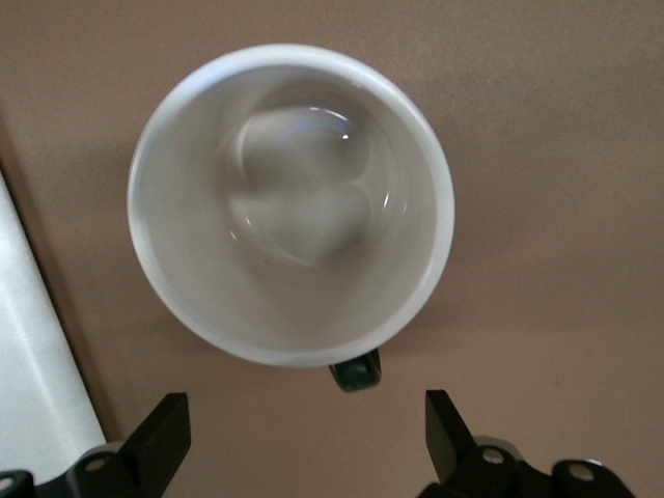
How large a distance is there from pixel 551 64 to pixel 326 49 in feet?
0.329

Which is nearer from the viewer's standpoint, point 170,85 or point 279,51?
point 279,51

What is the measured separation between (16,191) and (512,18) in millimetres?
252

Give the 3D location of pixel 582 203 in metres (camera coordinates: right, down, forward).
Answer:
(0.121, -0.023, 0.194)

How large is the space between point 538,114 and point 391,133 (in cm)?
7.1

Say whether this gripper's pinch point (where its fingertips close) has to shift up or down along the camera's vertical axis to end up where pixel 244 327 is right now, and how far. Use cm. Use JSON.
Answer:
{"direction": "up", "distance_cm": 3.3}

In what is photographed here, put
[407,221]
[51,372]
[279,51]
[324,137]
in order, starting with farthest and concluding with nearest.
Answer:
1. [51,372]
2. [324,137]
3. [407,221]
4. [279,51]

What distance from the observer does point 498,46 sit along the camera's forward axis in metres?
0.175

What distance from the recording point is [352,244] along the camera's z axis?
0.672 feet

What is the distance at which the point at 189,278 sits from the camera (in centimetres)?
14.0

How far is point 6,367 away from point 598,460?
0.357m

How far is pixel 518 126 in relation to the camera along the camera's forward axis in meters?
0.185

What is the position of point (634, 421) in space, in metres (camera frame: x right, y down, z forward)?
(0.174, 0.099, 0.231)

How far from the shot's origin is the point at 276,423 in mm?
241

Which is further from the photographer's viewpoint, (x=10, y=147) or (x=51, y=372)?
(x=51, y=372)

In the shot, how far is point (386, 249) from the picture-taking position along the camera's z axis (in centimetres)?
18.2

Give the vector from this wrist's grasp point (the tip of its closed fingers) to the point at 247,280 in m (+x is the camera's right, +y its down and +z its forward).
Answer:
(-0.028, -0.046, 0.014)

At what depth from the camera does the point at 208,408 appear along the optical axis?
240 mm

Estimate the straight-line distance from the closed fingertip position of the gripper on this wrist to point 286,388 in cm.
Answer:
7.4

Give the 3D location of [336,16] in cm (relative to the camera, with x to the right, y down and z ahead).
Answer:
(0.1, -10.2, 17.4)

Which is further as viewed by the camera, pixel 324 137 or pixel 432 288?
pixel 324 137

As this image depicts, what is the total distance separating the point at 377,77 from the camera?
0.433 feet

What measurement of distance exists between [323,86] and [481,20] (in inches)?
2.95

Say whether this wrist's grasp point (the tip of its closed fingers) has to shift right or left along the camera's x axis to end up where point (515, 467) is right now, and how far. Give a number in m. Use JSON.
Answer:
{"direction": "right", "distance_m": 0.056}

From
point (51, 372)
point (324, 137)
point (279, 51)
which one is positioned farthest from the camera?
point (51, 372)

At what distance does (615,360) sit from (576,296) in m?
0.048

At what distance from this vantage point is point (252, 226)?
20.4 centimetres
